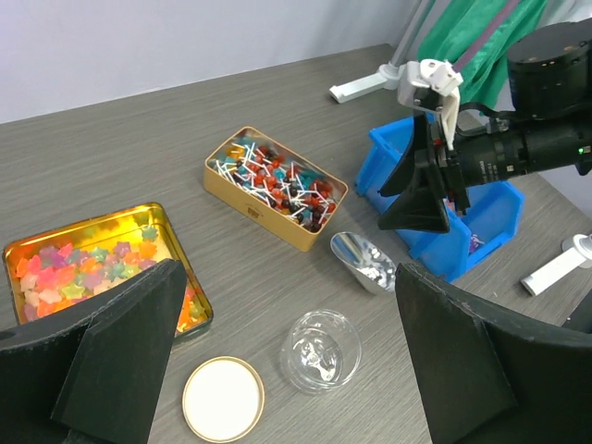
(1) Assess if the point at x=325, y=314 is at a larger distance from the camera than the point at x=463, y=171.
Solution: Yes.
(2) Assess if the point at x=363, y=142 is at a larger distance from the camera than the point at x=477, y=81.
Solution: Yes.
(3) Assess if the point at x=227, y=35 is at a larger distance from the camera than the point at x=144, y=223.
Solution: Yes.
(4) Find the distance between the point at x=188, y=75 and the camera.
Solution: 65.0 centimeters.
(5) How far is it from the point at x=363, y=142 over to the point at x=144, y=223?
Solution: 42.1 centimeters.
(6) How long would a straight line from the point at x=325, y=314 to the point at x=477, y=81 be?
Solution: 40.0 centimeters.
